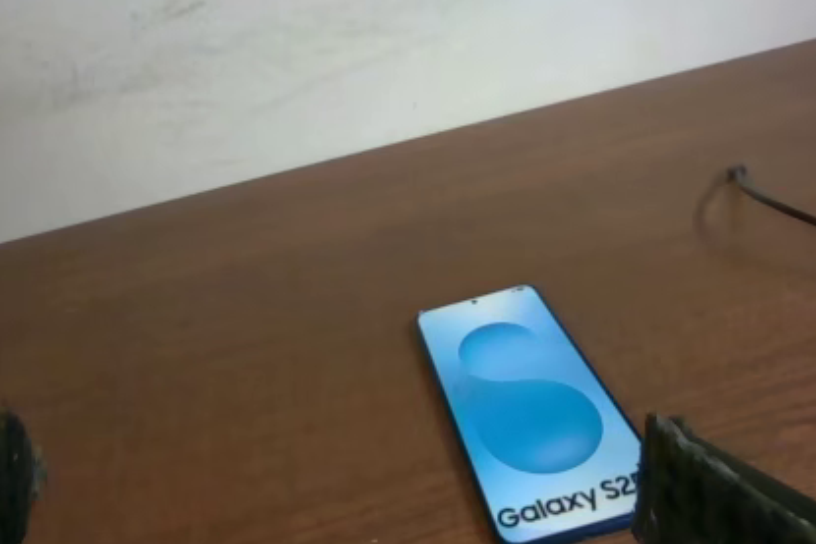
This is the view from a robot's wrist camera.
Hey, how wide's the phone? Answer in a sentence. The true width of the phone is 75 millimetres.
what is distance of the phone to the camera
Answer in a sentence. Measured from the camera, the phone is 291 millimetres away.
